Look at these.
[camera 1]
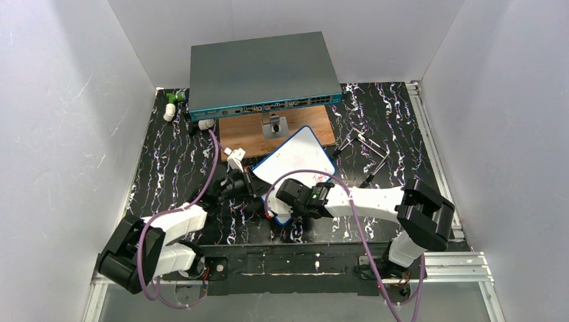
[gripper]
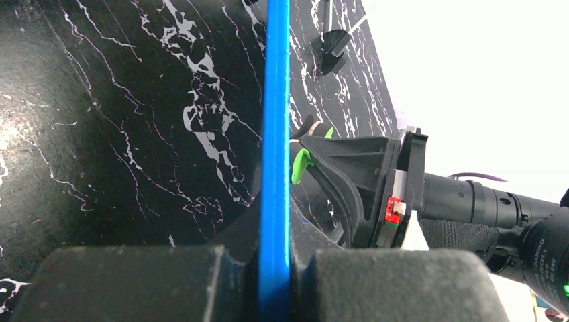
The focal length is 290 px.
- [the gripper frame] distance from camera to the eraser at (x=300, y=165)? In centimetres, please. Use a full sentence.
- The eraser at (x=300, y=165) lies at roughly 24.8 centimeters from the camera.
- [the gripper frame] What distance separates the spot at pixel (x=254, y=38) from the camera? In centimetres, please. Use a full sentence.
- The estimated depth of the spot at pixel (x=254, y=38) from the camera is 30.8 centimeters.
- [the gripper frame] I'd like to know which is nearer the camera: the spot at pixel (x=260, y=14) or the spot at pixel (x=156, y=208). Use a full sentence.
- Of the spot at pixel (x=260, y=14) and the spot at pixel (x=156, y=208), the lower depth value goes to the spot at pixel (x=156, y=208).
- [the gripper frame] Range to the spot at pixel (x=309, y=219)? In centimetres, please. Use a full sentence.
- In camera coordinates, the spot at pixel (x=309, y=219) has a depth of 34.2 centimeters.
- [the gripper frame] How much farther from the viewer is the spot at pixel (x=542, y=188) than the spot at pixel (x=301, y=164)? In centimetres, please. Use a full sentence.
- The depth of the spot at pixel (x=542, y=188) exceeds that of the spot at pixel (x=301, y=164) by 39.3 centimeters.
